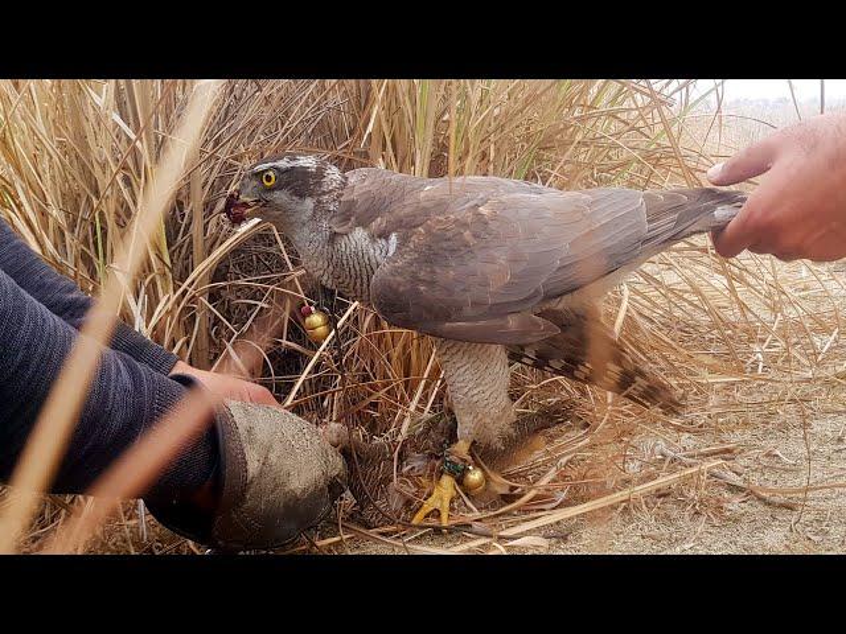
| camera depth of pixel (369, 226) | 964 millimeters |
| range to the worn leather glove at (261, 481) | 890 millimeters |
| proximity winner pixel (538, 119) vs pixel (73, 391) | pixel (73, 391) |
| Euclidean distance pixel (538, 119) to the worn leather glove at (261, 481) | 405 millimeters |
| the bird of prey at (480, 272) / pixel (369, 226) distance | 110 millimeters |
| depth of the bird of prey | 953 millimeters |
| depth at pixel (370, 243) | 964 millimeters |
